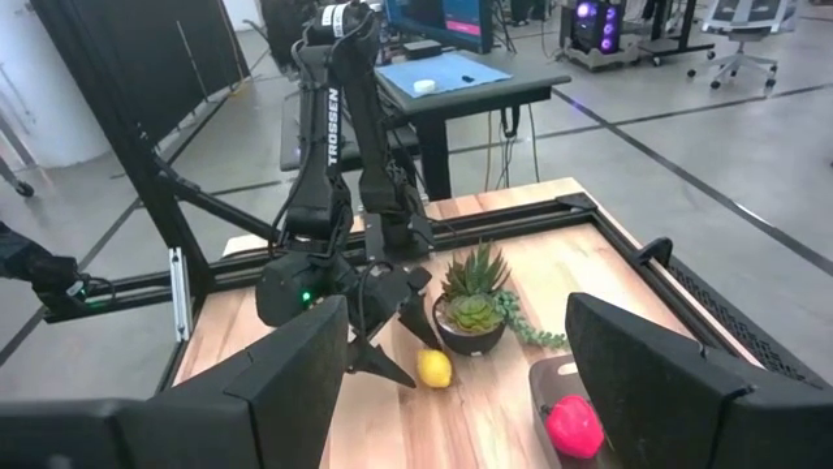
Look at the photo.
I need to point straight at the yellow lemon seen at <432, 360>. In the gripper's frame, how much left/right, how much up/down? right by 0.7 cm; down by 27.6 cm
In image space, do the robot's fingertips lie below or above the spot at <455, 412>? above
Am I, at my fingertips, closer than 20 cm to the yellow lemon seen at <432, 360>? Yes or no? no
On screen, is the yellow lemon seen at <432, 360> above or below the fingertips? below
